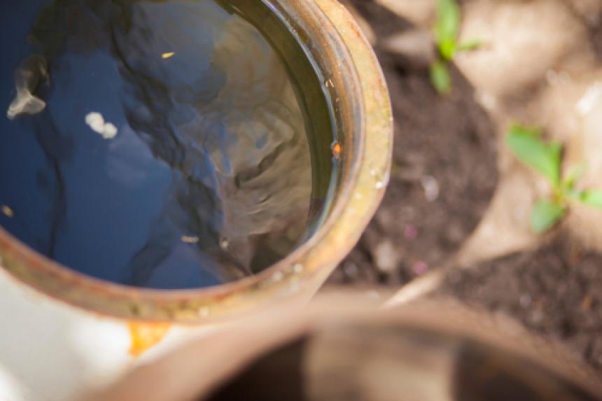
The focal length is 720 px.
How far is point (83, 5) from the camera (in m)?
0.293
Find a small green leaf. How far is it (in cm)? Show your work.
Position in the image: (535, 151)
Edge pixels: (510, 128), (559, 173)
Apparent size = √((559 − 510)² + (173 − 128)²) = 67 px
Physical size ≈ 4.5 cm
Depth = focal length × physical size / apparent size = 720 × 4.5 / 67 = 48.4 cm
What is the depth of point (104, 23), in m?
0.292
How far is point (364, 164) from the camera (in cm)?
23.3
